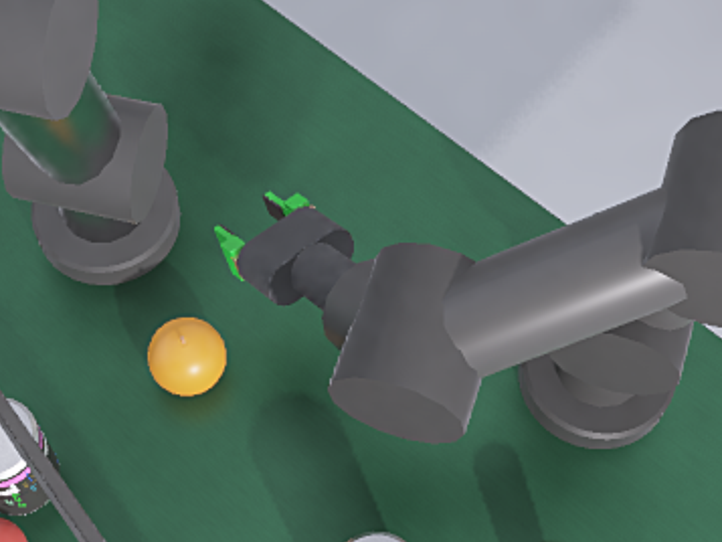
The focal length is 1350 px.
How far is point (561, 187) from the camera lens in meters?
2.29

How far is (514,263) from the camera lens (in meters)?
0.97

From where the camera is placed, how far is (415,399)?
96.7 cm

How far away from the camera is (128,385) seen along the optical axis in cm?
125.3

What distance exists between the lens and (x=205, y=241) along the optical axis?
4.334ft

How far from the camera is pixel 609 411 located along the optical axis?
1215 millimetres

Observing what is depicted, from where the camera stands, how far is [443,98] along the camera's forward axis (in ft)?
7.74

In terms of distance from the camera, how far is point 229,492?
1.21 m
